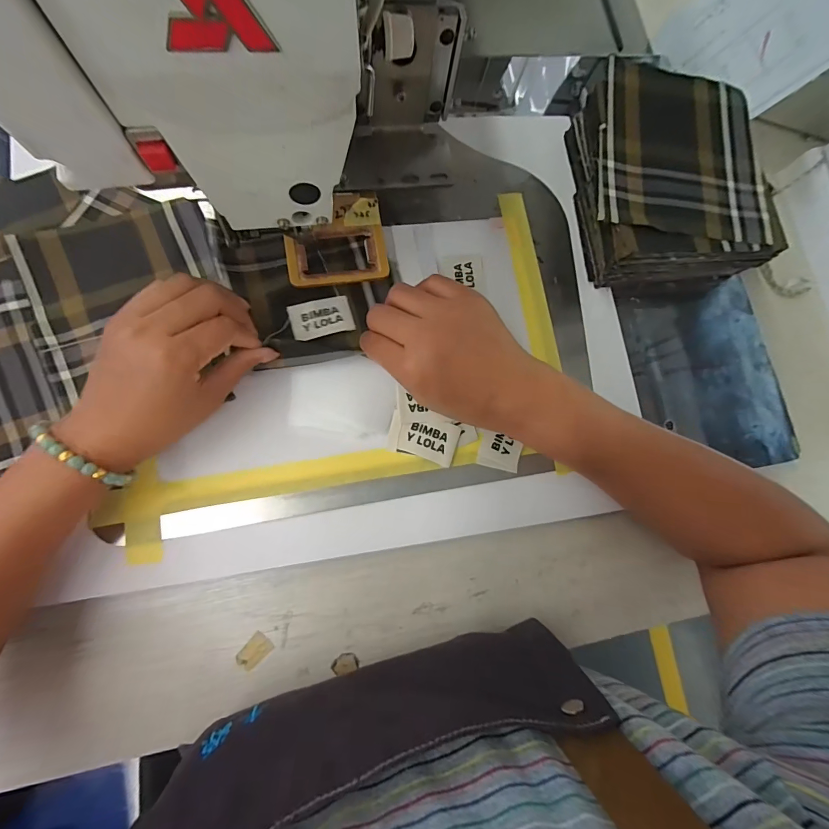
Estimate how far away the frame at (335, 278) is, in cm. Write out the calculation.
Edges: (286, 263), (386, 249)
Real span ≈ 8.4 cm
Span in pixels = √((386 − 286)² + (263 − 249)²) = 101 px
Focal length ≈ 380 px
Distance = focal length × real span ÷ span in pixels = 380 × 8.4 ÷ 101 = 31.6 cm
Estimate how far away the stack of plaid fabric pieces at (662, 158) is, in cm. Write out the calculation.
Edges: (634, 58), (634, 287)
Real span ≈ 21.2 cm
Span in pixels = 287 − 58 = 229 px
Distance = focal length × real span ÷ span in pixels = 380 × 21.2 ÷ 229 = 35.2 cm
